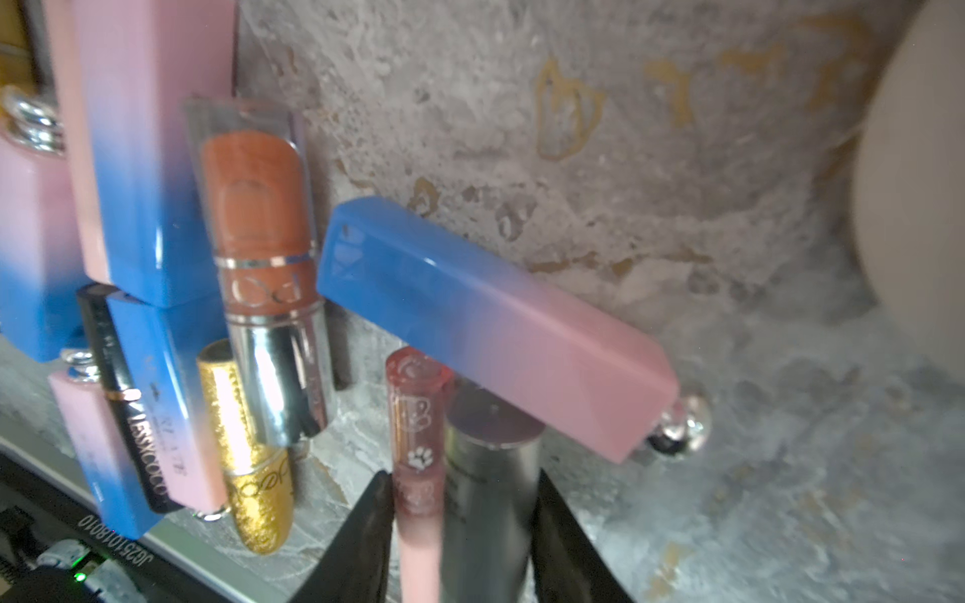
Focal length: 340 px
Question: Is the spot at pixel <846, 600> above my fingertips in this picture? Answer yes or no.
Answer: no

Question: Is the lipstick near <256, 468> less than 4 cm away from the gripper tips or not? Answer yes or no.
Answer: no

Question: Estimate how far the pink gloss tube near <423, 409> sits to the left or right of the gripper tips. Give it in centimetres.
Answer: left: 1.0

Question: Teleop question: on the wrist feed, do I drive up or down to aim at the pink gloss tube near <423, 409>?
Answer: up

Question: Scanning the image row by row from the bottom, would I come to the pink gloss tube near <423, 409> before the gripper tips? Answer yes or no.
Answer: no

